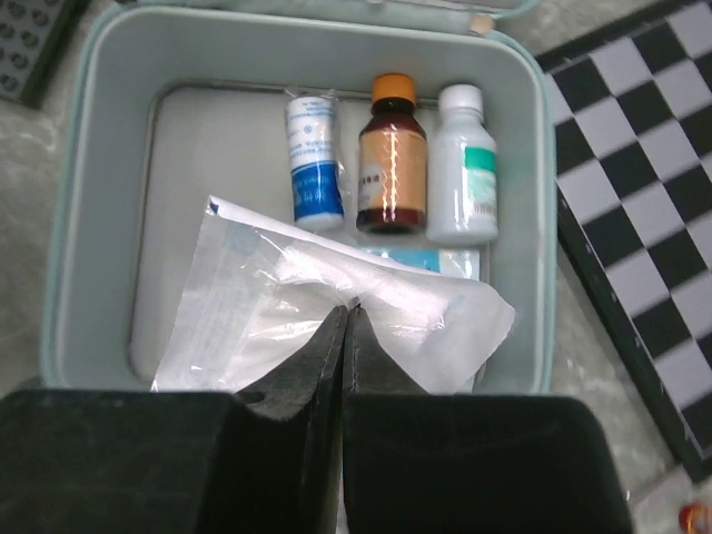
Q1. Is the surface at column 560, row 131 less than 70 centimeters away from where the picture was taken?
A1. yes

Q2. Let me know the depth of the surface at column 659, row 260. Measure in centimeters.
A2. 30.5 centimeters

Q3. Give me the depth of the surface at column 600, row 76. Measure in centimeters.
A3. 31.5 centimeters

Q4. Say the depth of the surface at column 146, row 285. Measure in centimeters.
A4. 28.5 centimeters

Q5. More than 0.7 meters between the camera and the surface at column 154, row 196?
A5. no

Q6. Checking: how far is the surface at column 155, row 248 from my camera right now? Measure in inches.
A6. 11.3 inches

